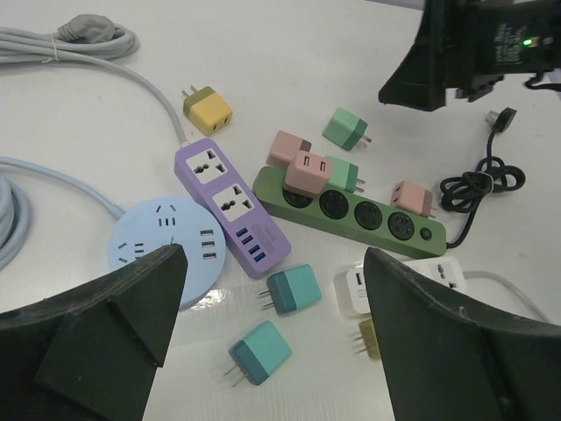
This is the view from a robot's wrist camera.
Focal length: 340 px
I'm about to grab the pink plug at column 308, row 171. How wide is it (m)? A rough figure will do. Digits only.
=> 0.04
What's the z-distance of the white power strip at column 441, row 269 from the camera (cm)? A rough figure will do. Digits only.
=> 41
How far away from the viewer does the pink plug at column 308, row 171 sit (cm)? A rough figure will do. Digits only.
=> 35
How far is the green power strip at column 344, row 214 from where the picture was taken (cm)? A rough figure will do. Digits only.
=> 40
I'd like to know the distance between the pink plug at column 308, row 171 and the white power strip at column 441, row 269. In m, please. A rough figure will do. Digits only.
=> 0.21
